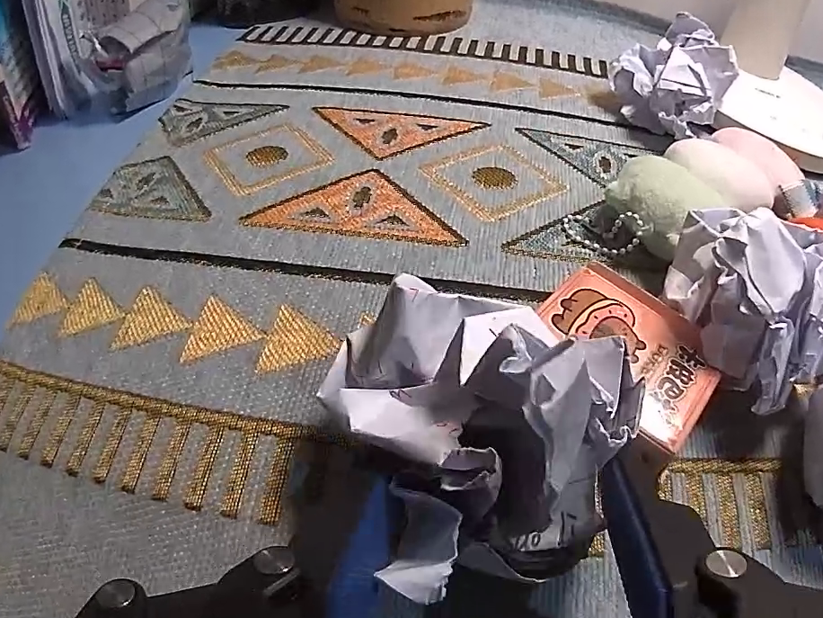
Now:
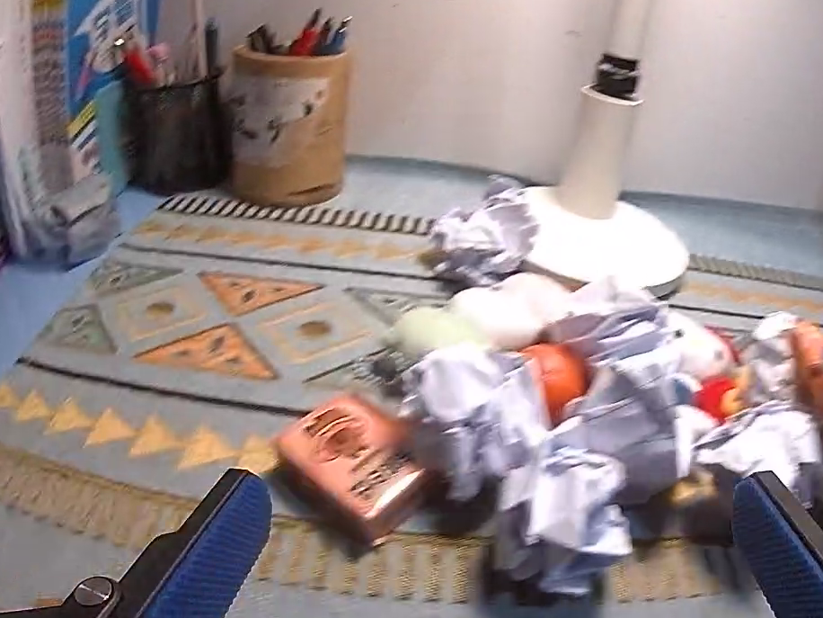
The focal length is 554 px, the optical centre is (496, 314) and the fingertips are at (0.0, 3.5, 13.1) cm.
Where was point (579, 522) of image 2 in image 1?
out of view
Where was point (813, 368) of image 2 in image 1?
out of view
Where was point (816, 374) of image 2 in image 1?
out of view
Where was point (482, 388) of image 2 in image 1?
[796, 270]
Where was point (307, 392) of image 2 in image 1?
[510, 262]
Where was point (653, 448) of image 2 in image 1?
out of view
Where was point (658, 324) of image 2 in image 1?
out of view
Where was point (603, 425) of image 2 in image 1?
out of view
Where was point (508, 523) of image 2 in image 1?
out of view
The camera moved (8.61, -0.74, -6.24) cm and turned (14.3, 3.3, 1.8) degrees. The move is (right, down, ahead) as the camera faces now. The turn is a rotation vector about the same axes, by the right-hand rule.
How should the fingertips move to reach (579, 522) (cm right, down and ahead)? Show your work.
Same point in image 1: out of view, so can't triangulate
Depth ≈ 16.9 cm
Right of the camera ≈ 2.7 cm
Down from the camera ≈ 6.7 cm
From the fingertips = (right, down, depth) - fingertips = (2.7, 6.7, 16.9) - (0.0, 3.5, 13.1) = (2.7, 3.2, 3.8) cm
Would the fingertips close on that exact spot? no
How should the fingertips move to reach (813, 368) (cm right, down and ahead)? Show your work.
Same point in image 1: out of view, so can't triangulate
Depth ≈ 21.8 cm
Right of the camera ≈ 14.2 cm
Down from the camera ≈ 2.4 cm
From the fingertips = (right, down, depth) - fingertips = (14.2, 2.4, 21.8) - (0.0, 3.5, 13.1) = (14.2, -1.1, 8.7) cm
Would the fingertips close on that exact spot? no
